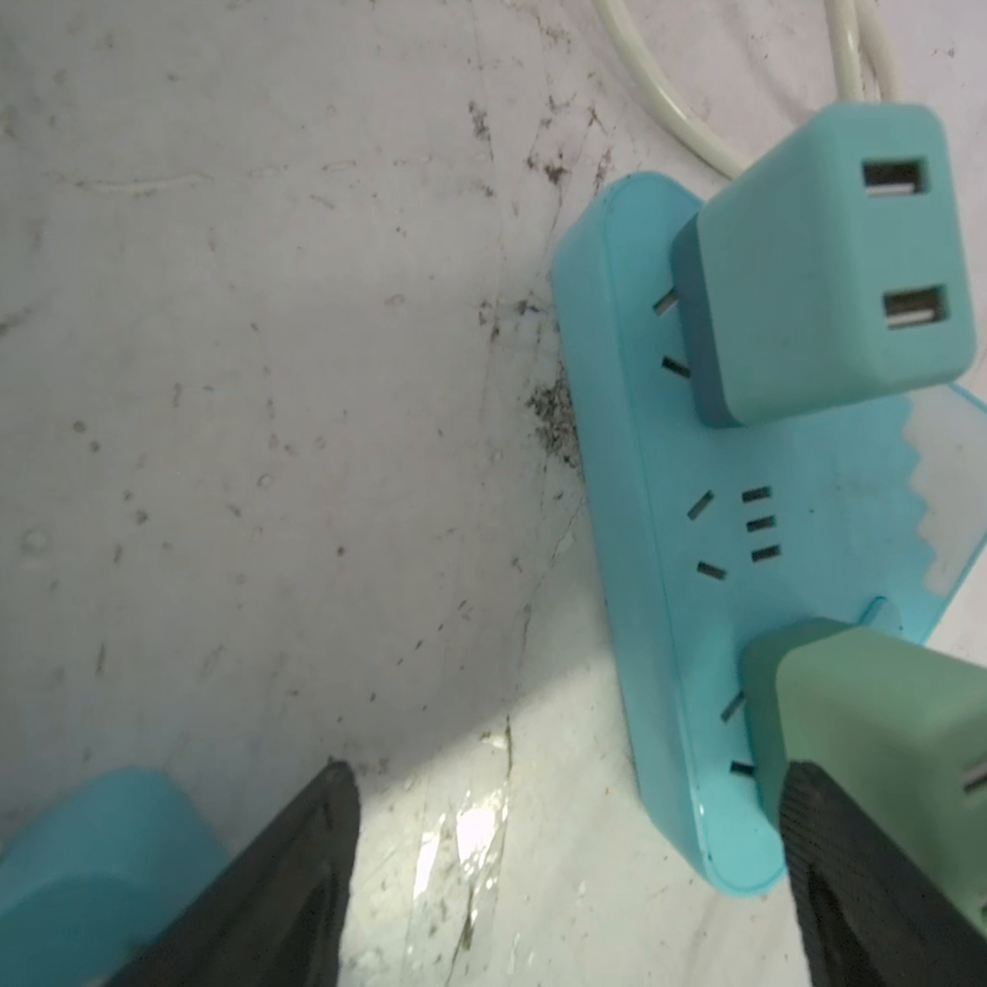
**If y increases upward from the bottom of the image, is the y of the green block adapter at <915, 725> minus the y of the teal socket block at <819, 269> negative or positive?**
negative

**Scanning the gripper left-to-right across the camera view, does it line up with the green block adapter after or before crossing where it is now?**
after

